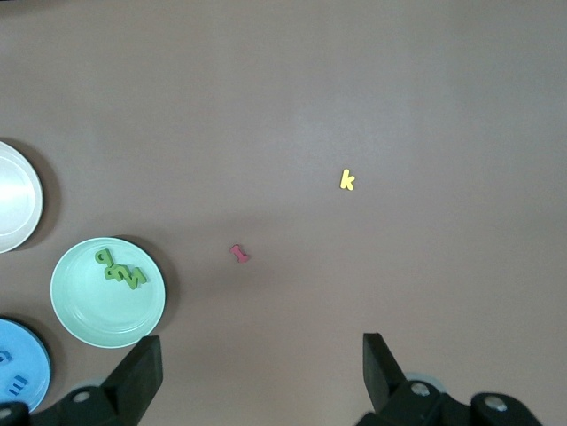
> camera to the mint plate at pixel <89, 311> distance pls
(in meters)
around 0.613 m
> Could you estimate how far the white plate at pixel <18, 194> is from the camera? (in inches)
around 23.1 in
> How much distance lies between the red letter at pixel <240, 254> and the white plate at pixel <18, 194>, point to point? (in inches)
around 15.6 in
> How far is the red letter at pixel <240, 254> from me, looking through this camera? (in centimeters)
around 60.4 cm
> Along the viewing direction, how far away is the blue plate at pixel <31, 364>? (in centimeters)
around 61.8 cm
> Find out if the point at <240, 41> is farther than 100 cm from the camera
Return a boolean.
false
